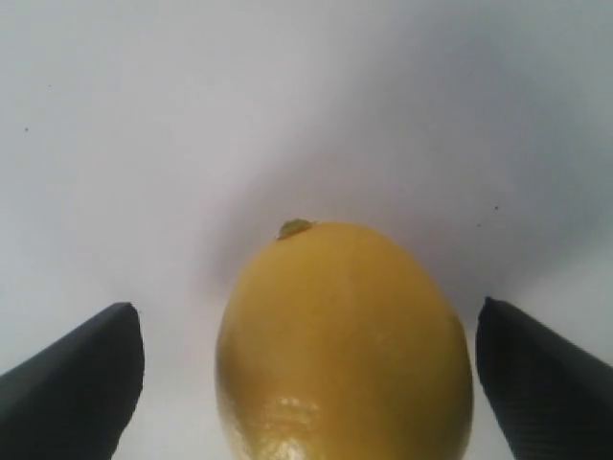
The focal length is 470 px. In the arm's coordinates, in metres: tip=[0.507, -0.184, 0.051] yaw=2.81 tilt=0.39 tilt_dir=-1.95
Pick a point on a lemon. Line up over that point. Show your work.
Lemon: pixel (345, 335)
Going straight down, the gripper lands at: (311, 334)
Offset right in the picture ≈ 0.005 m
Offset up in the picture ≈ 0.008 m
Picture right, in the arm's axes = (cos(yaw), sin(yaw)) = (cos(2.81), sin(2.81)) = (-0.946, 0.326)
Picture up, in the arm's axes = (-sin(yaw), cos(yaw)) = (-0.326, -0.946)
Move = offset right * picture right + offset up * picture up = 0.005 * (-0.946, 0.326) + 0.008 * (-0.326, -0.946) = (-0.007, -0.006) m
Target = tip + move = (0.507, -0.184) + (-0.007, -0.006) = (0.500, -0.190) m
Length of the move = sqrt((-0.007)^2 + (-0.006)^2) = 0.009 m
Lined up already (within 0.02 m)? 0.009 < 0.02, so yes
